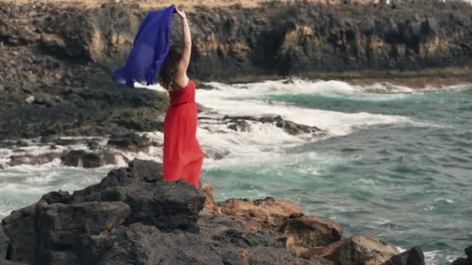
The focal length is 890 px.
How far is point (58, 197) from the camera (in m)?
7.145
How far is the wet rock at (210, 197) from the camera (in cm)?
877.3
